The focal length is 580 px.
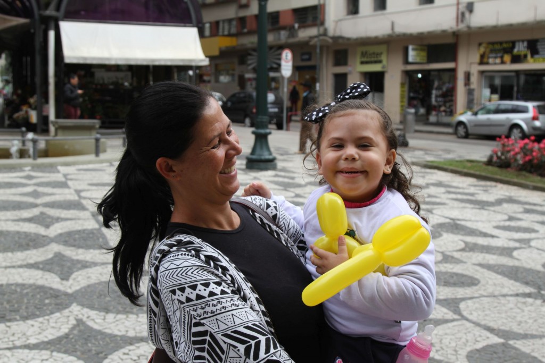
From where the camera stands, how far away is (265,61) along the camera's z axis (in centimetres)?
1077

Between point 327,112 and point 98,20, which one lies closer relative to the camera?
point 327,112

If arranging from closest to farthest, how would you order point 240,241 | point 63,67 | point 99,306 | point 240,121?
point 240,241 < point 99,306 < point 63,67 < point 240,121

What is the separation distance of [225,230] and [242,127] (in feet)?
77.6

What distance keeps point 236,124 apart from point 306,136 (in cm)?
2503

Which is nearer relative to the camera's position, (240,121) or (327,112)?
(327,112)

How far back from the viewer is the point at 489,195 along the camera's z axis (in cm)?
894

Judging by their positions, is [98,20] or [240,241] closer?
[240,241]

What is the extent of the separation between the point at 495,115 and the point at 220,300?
2124 centimetres

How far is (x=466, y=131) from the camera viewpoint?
73.8 feet

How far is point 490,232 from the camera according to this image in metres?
6.31

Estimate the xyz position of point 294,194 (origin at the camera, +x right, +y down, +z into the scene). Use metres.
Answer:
(0.31, 0.18, 8.10)

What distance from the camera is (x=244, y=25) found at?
4100cm

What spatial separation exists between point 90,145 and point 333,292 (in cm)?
1244

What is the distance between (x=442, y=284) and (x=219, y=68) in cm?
4135

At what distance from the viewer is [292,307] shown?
160cm

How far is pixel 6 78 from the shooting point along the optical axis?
29.4 m

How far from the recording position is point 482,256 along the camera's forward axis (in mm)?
5340

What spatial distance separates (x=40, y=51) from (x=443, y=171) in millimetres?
11836

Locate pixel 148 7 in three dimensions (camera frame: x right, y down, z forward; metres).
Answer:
(-3.99, -5.61, 18.73)

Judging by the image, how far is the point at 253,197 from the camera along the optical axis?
202 centimetres

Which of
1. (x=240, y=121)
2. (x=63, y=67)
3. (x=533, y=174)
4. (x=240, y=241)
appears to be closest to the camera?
(x=240, y=241)

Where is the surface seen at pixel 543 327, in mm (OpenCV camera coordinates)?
(1723, 930, 3693)
